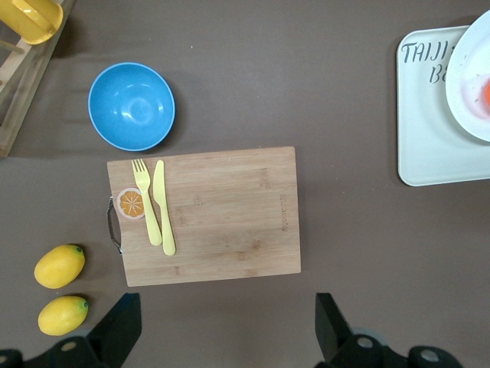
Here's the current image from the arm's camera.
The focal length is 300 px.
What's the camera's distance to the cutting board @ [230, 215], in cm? It's about 53.8 cm away.
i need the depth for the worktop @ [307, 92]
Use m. Around 0.517 m.
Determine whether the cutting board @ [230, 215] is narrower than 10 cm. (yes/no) No
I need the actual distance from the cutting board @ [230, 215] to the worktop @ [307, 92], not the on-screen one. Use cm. I get 25.6 cm.
